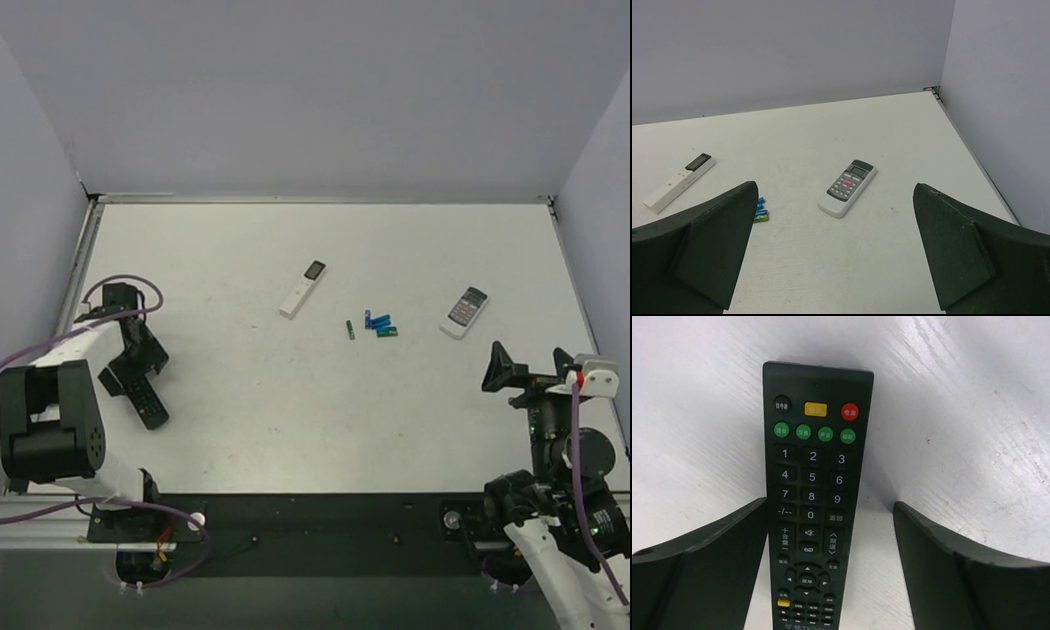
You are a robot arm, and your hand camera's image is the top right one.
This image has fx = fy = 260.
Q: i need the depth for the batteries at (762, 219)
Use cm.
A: about 45.0 centimetres
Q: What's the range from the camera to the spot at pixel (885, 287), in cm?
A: about 35.4 centimetres
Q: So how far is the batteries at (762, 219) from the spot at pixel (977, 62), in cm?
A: about 53.2 centimetres
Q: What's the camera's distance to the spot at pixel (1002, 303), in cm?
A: about 7.2 centimetres
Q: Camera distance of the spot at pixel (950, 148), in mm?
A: about 538 millimetres
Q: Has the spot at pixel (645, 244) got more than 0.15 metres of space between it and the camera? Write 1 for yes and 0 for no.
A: 0
